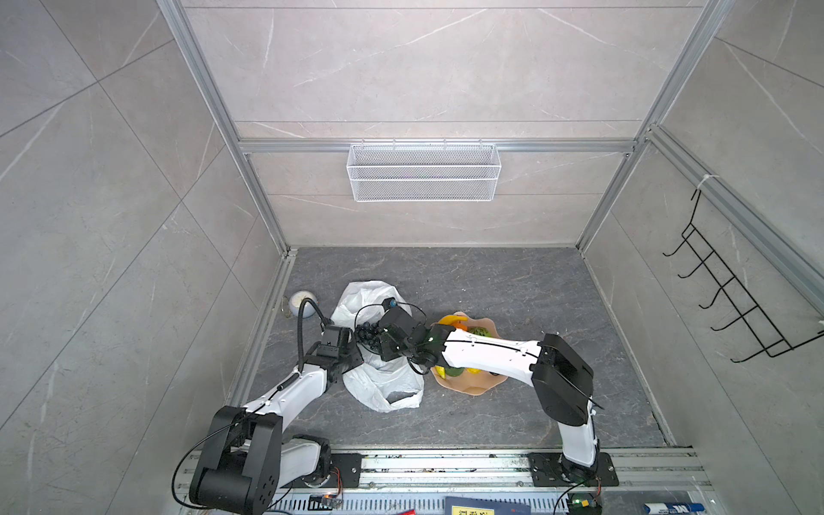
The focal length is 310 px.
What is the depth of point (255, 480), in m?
0.406
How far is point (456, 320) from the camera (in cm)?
93.7
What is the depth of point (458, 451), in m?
0.785
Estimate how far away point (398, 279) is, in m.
1.134
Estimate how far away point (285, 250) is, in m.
1.249
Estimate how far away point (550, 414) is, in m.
0.521
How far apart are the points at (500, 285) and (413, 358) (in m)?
0.574
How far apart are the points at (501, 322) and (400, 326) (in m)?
0.486
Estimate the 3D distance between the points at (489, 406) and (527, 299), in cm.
39.5
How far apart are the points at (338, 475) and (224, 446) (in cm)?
40.4
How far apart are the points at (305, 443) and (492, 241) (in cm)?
94.4
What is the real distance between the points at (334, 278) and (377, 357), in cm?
36.7
